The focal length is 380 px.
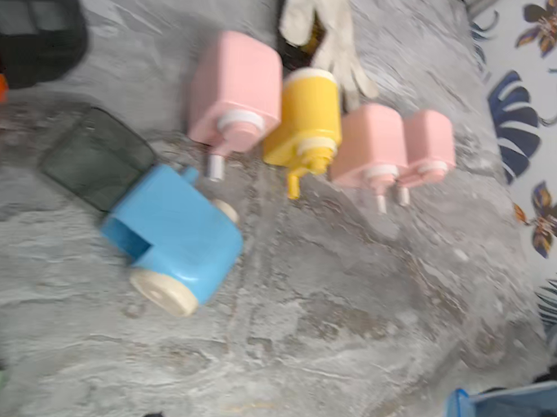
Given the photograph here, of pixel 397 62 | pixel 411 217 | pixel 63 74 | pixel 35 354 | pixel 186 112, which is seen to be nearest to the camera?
pixel 35 354

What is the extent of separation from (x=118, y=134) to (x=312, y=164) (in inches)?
6.01

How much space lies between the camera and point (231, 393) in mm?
316

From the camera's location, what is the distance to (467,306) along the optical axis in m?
0.495

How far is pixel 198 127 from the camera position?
0.332 m

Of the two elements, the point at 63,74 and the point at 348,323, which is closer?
the point at 63,74

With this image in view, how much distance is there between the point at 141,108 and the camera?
342mm

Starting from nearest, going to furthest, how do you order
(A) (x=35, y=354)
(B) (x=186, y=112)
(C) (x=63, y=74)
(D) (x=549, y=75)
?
1. (A) (x=35, y=354)
2. (C) (x=63, y=74)
3. (B) (x=186, y=112)
4. (D) (x=549, y=75)

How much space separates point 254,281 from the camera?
0.350 metres

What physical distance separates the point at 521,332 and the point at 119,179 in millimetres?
602

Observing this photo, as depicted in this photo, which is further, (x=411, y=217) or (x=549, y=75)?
(x=549, y=75)

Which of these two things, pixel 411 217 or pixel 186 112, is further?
pixel 411 217

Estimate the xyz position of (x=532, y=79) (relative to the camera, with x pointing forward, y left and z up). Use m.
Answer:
(0.665, -0.493, 0.238)

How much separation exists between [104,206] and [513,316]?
57.9 centimetres

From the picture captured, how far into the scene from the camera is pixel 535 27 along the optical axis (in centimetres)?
65.9

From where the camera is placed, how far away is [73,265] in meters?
0.291

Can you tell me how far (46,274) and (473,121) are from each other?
63.4 centimetres

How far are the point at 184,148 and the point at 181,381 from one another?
0.584ft

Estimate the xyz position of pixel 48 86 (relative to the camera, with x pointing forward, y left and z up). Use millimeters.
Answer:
(313, 160, 81)

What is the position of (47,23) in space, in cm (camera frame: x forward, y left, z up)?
(25.2, 12.9, 9.9)

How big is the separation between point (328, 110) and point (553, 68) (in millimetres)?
579

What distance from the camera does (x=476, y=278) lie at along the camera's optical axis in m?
0.519

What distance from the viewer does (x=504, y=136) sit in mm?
715
